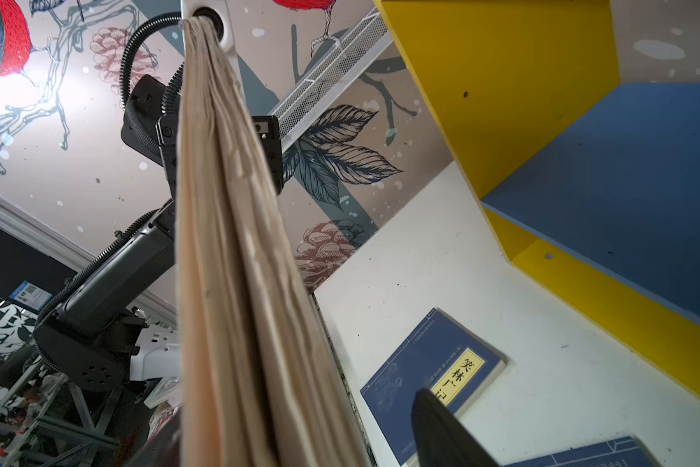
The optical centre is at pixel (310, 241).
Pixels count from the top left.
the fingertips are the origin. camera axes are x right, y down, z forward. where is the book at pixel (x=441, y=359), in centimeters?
(19.4, 11.2, 31.9)
